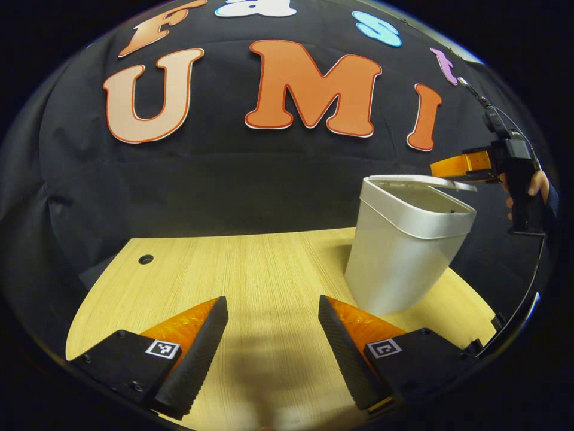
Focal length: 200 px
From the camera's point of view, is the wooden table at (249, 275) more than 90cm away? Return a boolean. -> False
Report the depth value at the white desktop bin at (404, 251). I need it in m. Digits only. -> 0.249
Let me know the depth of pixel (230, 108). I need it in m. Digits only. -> 0.374
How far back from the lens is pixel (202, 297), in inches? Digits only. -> 14.1
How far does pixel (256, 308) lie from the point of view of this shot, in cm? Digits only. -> 34.8
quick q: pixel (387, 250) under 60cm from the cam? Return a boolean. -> True
